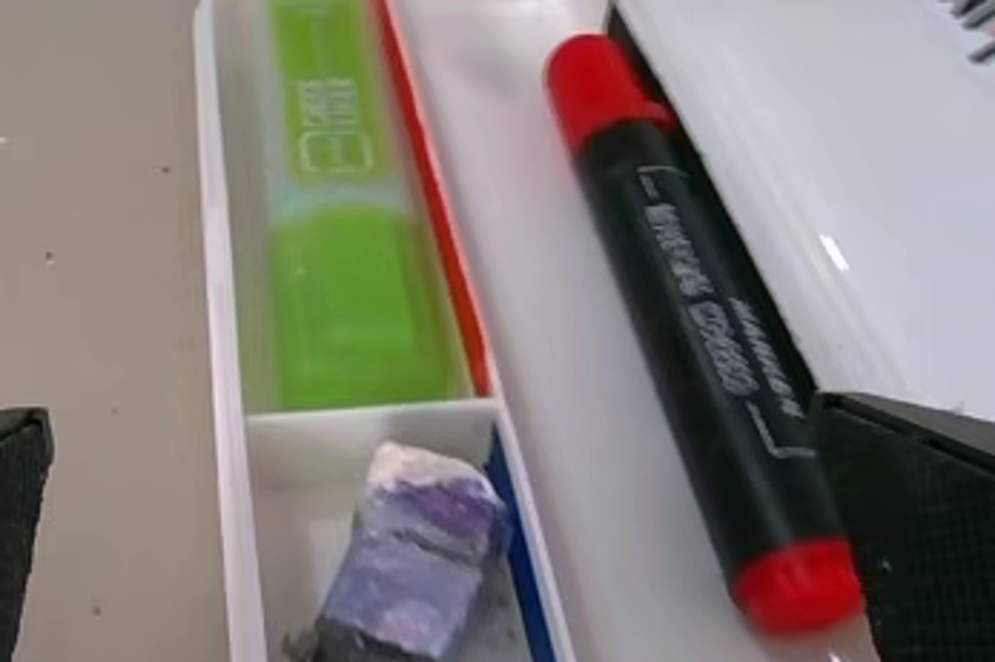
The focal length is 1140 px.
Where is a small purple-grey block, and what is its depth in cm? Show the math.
Pixel: (400, 606)
Edge pixels: (327, 592), (459, 646)
Apparent size = √((459 − 327)² + (646 − 592)²) = 143 px
True size ≈ 1.8 cm
Depth = focal length × true size / apparent size = 1140 × 1.8 / 143 = 14.3 cm
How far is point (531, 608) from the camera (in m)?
0.15
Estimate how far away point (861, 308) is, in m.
0.17
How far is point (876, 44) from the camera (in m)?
0.18
